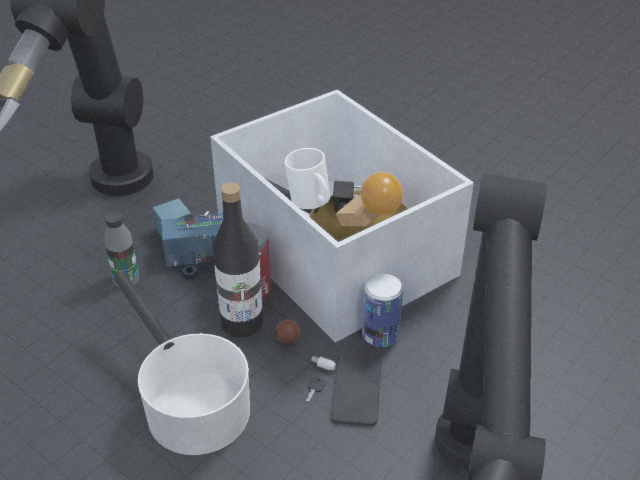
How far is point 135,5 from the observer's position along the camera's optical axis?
2539 mm

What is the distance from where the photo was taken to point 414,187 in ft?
5.255

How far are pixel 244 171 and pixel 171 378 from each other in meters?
0.391

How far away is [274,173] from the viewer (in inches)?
67.64

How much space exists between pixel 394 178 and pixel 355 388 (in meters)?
0.372

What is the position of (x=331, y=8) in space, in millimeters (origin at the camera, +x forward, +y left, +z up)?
(2522, -35, 701)

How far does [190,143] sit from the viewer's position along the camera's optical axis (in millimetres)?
1956

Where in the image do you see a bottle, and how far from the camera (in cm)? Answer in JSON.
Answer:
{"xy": [237, 269], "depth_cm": 137.5}

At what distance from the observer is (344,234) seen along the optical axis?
1.676 meters

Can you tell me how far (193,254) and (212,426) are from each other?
0.449 metres

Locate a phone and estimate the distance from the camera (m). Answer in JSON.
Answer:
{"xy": [357, 388], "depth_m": 1.379}

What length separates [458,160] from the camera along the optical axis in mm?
1902

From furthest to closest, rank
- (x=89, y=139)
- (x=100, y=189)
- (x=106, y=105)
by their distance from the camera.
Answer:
(x=89, y=139) > (x=100, y=189) > (x=106, y=105)

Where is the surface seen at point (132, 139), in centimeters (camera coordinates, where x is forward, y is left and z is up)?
(177.4, 40.0, 21.4)

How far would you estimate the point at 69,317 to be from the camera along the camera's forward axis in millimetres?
1517

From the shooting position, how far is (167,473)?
49.73 inches

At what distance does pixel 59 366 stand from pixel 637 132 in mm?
1414

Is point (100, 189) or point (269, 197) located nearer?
point (269, 197)

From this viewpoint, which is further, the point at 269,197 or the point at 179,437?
the point at 269,197
